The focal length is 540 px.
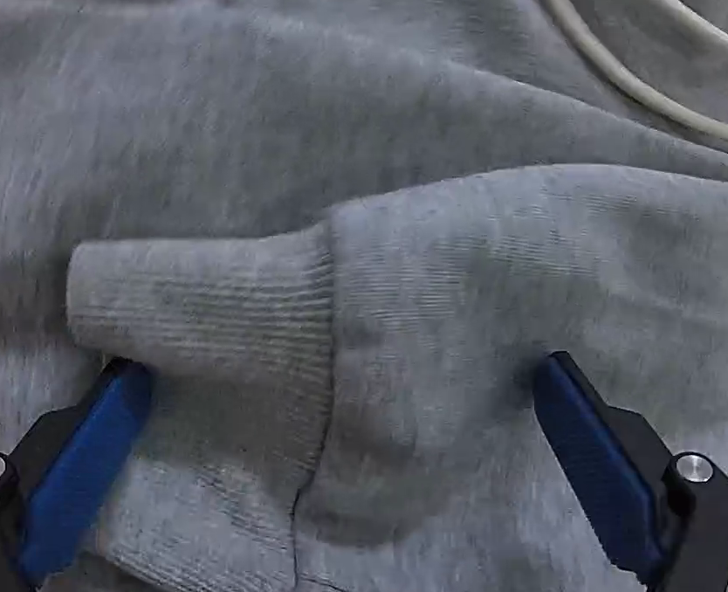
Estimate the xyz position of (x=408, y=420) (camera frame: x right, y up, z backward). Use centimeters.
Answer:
(0.9, -2.5, -10.4)

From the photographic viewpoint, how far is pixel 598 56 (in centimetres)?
13.5

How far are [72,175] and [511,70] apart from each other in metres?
0.115

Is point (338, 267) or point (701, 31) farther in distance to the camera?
point (701, 31)

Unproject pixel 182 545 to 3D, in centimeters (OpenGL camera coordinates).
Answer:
(-4.0, -5.8, -10.8)

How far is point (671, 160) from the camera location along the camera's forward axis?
5.17 inches

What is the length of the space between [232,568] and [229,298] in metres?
0.064

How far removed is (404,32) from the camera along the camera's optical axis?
5.02 inches

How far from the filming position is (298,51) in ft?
0.364

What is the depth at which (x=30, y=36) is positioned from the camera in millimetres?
103

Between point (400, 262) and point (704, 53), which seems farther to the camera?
point (704, 53)

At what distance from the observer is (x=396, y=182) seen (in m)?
0.119

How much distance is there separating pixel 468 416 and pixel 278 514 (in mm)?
48

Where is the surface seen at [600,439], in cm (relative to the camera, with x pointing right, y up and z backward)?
(4.3, -2.7, -8.8)

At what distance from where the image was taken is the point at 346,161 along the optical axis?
116 mm

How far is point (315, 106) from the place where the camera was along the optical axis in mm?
113

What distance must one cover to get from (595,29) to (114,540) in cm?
19.1

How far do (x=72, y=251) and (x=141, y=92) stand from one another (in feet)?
0.128

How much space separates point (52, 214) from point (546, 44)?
5.40 inches

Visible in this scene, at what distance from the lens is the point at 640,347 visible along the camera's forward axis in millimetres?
123
